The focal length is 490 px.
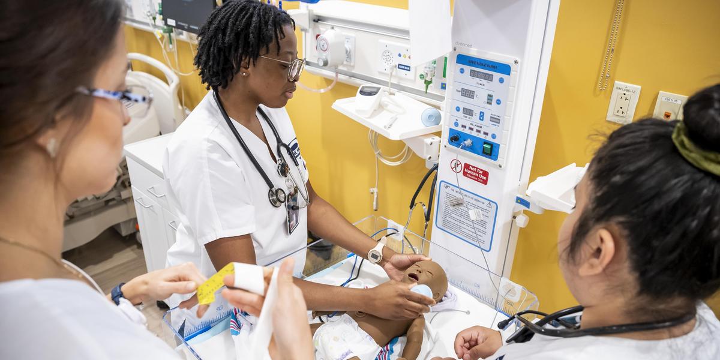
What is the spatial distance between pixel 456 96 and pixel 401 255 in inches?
21.9

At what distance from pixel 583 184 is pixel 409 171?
1.32 metres

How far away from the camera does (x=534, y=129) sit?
146 cm

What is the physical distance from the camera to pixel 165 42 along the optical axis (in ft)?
10.4

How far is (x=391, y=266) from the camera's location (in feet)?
5.42

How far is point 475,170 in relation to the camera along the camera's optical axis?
1537 millimetres

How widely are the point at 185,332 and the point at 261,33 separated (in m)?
0.86

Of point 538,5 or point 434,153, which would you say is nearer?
point 538,5

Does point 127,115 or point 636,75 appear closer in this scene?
point 127,115

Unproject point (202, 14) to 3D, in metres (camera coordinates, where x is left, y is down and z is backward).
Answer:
(0.79, -0.83, -2.44)

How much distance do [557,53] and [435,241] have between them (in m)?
0.76

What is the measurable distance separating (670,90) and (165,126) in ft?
8.97

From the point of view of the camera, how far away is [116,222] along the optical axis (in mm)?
3006

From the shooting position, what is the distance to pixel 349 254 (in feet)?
5.92

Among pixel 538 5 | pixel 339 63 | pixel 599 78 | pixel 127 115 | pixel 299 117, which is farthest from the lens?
pixel 299 117

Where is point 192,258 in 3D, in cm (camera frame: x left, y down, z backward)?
(53, 25, -154)

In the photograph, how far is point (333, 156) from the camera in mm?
2537

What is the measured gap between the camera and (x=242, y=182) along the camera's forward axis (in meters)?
1.38

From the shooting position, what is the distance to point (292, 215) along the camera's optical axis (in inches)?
61.6

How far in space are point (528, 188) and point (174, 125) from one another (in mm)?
2322

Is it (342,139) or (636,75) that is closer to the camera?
(636,75)

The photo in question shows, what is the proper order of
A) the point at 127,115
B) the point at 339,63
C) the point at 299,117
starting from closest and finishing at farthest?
1. the point at 127,115
2. the point at 339,63
3. the point at 299,117

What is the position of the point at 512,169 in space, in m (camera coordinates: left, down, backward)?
(-0.46, -0.03, -1.46)
